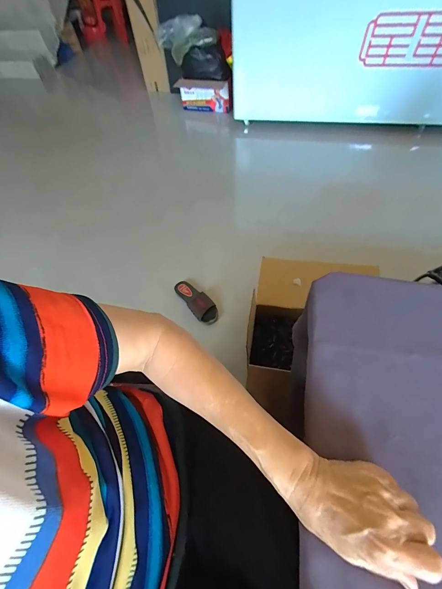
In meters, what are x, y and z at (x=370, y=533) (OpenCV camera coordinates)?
(0.118, 0.189, 0.218)

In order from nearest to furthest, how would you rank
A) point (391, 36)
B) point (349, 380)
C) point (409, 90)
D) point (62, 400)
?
point (62, 400), point (349, 380), point (391, 36), point (409, 90)

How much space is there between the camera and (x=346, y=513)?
232 millimetres

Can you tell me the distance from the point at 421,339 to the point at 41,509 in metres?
0.428

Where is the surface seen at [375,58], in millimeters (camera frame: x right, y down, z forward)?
(875, -1342, 1569)

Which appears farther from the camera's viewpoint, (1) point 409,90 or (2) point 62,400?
(1) point 409,90

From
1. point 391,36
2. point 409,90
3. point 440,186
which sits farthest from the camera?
point 440,186

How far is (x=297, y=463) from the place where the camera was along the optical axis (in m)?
0.261

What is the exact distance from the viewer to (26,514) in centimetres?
14.6

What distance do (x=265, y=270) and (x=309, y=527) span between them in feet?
2.352

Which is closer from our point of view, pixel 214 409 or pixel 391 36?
pixel 214 409

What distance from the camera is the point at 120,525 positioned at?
0.800 feet

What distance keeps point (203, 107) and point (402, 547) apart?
260.4 centimetres

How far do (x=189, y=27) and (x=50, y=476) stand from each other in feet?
8.702

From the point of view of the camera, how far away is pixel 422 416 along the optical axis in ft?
1.032

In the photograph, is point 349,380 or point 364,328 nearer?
point 349,380

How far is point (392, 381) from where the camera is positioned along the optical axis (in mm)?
337

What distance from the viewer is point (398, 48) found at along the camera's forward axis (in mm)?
1510

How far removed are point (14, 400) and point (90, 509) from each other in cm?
10.1

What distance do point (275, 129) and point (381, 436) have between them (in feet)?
7.529

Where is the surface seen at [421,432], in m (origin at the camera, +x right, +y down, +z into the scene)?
(0.221, 0.153, 0.305)

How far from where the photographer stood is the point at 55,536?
161 mm

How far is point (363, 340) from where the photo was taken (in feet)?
1.200
